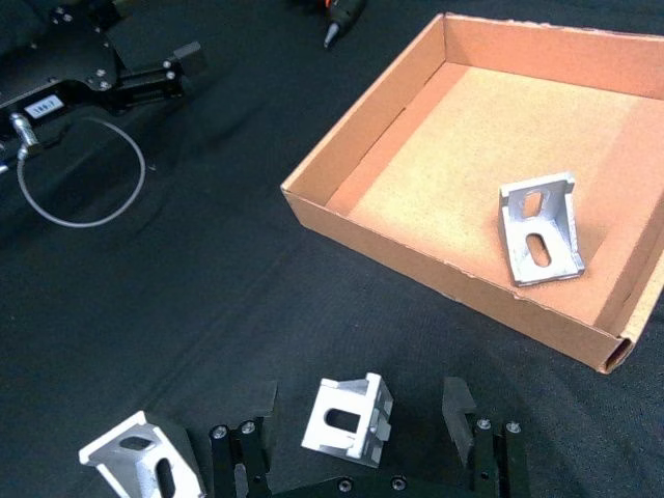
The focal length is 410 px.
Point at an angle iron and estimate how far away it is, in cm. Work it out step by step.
Pixel: (348, 418)
Edge pixels: (340, 458), (363, 378)
Apparent span = √((363 - 340)² + (458 - 378)²) = 83 px
True span ≈ 4.0 cm
Distance = focal length · true span / apparent span = 410 · 4.0 / 83 = 19.8 cm
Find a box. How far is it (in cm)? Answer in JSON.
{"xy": [415, 250], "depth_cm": 21.3}
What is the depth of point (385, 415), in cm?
19.5
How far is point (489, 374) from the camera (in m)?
0.205
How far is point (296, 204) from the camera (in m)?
0.267
